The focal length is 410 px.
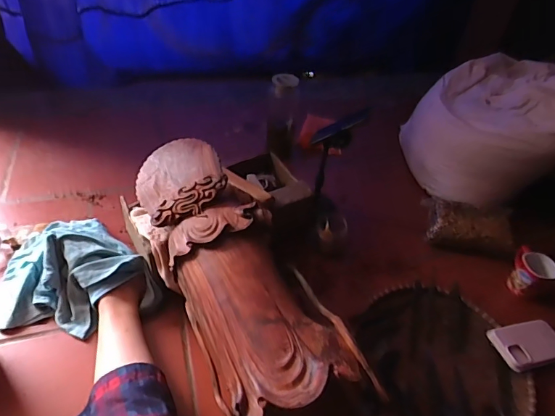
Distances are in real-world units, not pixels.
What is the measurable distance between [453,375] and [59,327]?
0.742 metres

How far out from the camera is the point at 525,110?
1.103 m

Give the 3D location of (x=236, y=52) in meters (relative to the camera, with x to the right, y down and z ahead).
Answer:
(-0.185, -0.696, 1.847)

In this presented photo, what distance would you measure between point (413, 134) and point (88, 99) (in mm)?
1122

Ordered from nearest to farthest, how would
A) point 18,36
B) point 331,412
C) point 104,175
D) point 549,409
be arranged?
point 331,412 → point 549,409 → point 104,175 → point 18,36

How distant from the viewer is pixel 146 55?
168.1cm

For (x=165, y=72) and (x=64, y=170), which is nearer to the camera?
(x=64, y=170)

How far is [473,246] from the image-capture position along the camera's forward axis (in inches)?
38.34

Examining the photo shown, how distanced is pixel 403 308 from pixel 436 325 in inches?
2.80

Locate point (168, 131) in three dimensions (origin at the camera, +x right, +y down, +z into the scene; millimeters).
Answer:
(-345, -243, 1314)

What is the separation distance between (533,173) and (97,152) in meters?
1.176

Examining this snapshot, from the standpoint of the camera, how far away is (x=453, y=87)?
1242 millimetres

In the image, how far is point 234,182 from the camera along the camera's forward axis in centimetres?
91.4

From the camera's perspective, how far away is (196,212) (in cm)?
74.4

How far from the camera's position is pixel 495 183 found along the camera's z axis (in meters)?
1.047

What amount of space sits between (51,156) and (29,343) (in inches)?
23.68

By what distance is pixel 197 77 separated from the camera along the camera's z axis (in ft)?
6.083

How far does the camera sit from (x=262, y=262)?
2.280 feet

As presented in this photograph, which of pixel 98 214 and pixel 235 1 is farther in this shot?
pixel 235 1

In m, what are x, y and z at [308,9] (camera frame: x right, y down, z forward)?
(0.140, -0.889, 1.843)

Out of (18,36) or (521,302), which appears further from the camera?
(18,36)

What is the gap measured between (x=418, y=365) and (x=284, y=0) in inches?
62.37

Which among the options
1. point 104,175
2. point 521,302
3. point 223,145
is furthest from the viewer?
point 223,145
